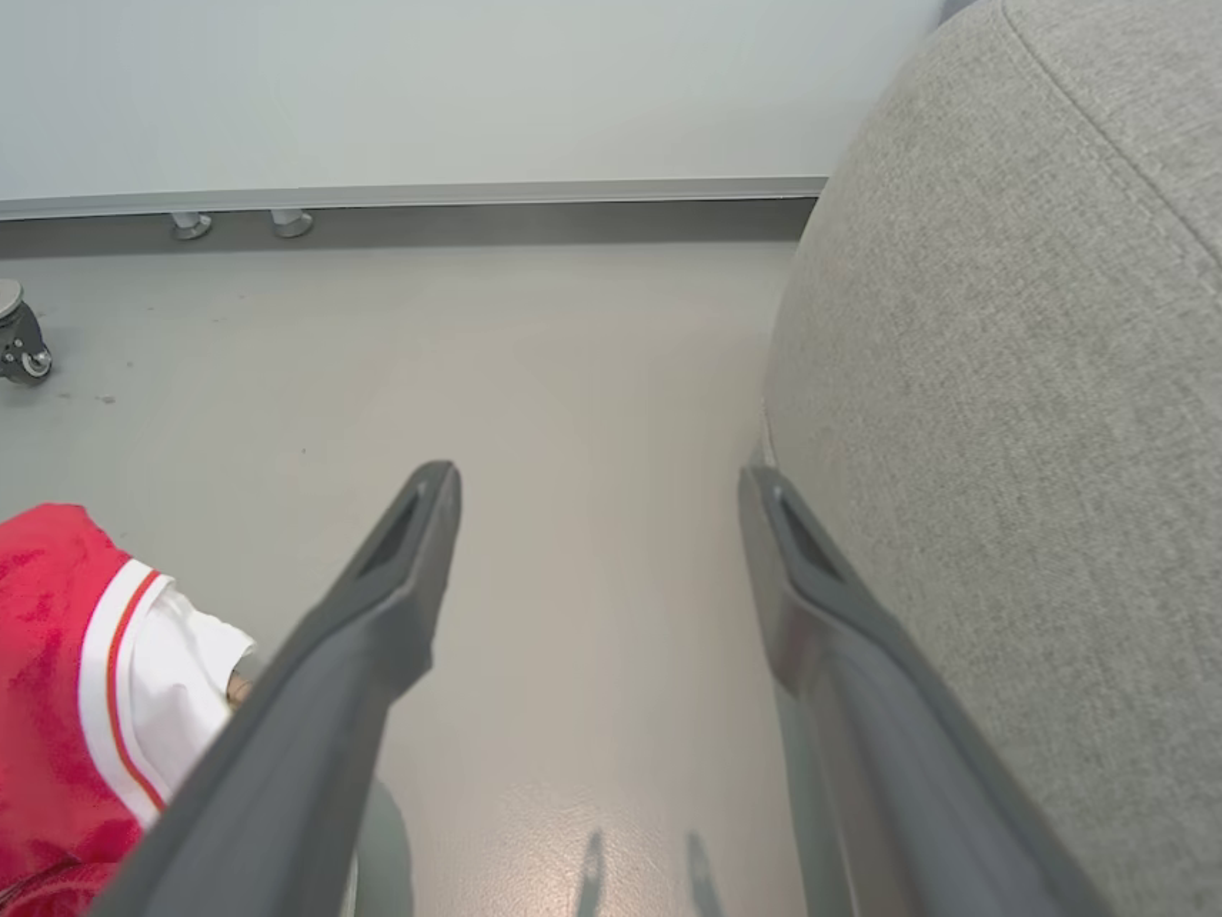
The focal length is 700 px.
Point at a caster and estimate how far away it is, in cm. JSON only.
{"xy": [10, 354], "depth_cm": 54.2}
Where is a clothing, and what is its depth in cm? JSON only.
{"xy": [23, 680], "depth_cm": 24.7}
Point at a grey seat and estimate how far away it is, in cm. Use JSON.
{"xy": [1127, 387], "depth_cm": 15.0}
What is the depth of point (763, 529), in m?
0.096
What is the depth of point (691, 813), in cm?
37.2
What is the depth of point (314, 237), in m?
0.689
